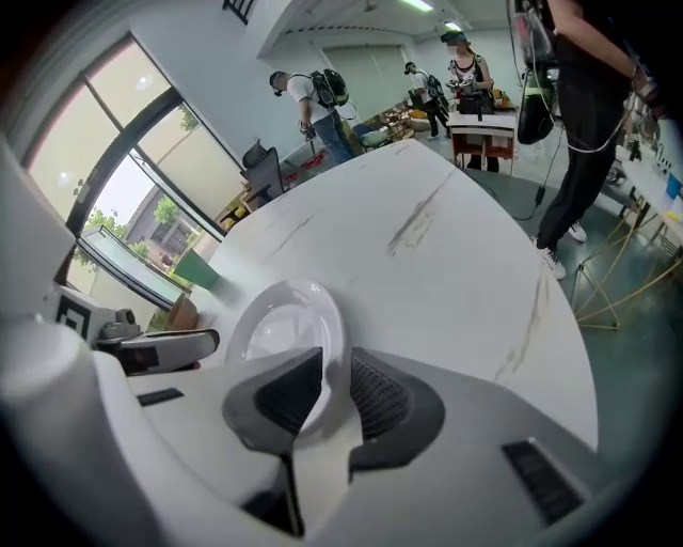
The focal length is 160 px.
So how far away from us is the spot at <412, 300> in this picture? Use inches. Round it. Leave out the unit.
Answer:
5
Depth reading at the spot at <239, 276>? Use inches. Round it. Leave out the unit.
Answer:
11
how about the spot at <263, 197>, is it farther than 20 inches from the camera
Answer:
yes
What's the distance to the spot at <340, 137> from the camera position? Use inches. Round it. Leave out the unit.
Answer:
60
Which one is less deep in the scene, the spot at <312, 260> or the spot at <466, 206>?
Answer:
spot at <466, 206>
Tell me the distance from the viewpoint to the spot at <234, 359>. Use inches. Round it. Leave out the unit.
Answer:
5
